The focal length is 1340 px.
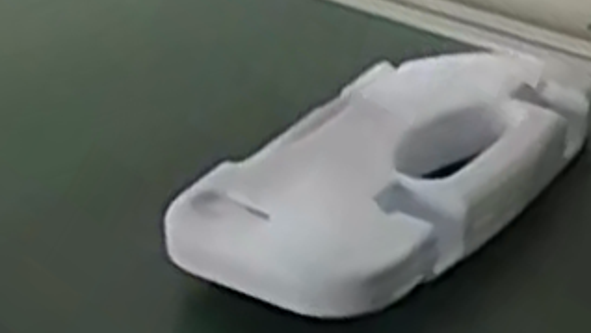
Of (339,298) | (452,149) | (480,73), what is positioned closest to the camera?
(339,298)

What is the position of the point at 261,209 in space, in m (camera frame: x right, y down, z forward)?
(-0.016, 0.020, 0.625)

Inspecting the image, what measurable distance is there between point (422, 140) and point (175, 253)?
0.149m

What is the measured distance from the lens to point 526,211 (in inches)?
26.96

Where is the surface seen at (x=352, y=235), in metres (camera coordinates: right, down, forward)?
(0.025, 0.031, 0.596)

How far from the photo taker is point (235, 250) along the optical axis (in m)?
0.605

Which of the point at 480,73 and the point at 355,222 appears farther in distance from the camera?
the point at 480,73

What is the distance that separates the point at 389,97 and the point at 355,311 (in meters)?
0.207

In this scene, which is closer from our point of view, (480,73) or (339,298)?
(339,298)

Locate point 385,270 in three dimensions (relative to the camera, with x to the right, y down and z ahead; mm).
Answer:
(39, 46, 585)

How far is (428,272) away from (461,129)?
0.115 meters

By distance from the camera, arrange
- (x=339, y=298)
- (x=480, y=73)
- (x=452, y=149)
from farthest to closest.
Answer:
1. (x=480, y=73)
2. (x=452, y=149)
3. (x=339, y=298)

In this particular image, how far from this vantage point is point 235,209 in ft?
2.065

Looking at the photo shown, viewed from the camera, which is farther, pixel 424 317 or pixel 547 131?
pixel 547 131

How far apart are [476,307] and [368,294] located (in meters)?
0.066

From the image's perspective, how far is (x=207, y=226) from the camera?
621 millimetres

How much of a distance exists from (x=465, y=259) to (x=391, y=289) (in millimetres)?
57

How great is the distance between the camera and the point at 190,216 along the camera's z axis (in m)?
0.625

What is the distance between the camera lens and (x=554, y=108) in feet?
2.372

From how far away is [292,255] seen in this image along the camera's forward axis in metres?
0.592

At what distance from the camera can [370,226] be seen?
0.599m

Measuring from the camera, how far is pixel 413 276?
59.8 cm
